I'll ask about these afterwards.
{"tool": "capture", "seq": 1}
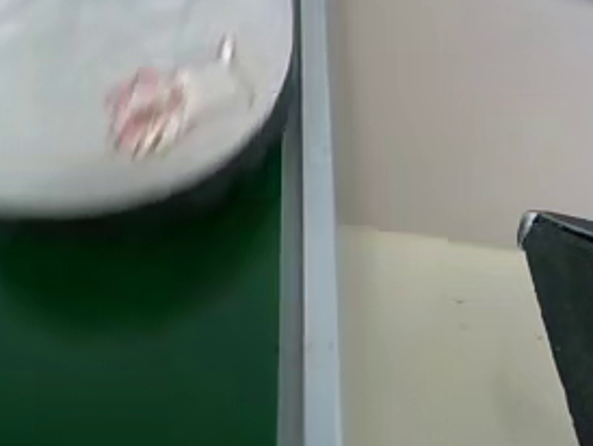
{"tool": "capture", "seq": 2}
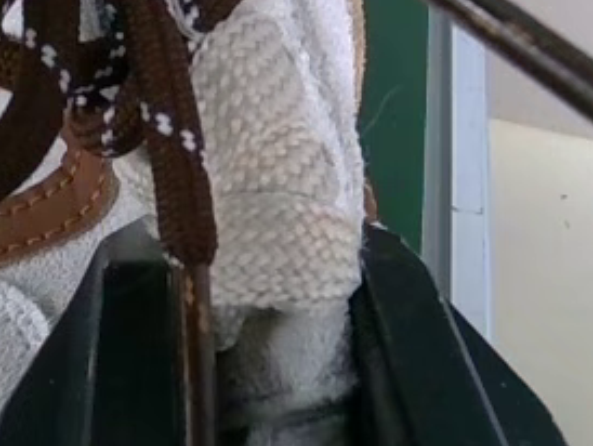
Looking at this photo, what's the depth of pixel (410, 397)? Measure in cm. Roughly 6.6 cm.
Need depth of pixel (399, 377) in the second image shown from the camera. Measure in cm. Roughly 6.7 cm.
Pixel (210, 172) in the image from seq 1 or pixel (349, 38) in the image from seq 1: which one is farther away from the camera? Pixel (349, 38) in the image from seq 1.
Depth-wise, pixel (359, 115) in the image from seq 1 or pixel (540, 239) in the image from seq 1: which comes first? Pixel (540, 239) in the image from seq 1.
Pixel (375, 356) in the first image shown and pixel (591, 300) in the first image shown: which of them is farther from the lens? Pixel (375, 356) in the first image shown.
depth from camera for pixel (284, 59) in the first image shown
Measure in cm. Roughly 17.2 cm.
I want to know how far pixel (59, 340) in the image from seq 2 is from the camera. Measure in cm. Roughly 7.1 cm.
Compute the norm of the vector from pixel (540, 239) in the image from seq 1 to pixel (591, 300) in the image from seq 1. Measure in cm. Roughly 1.4 cm.
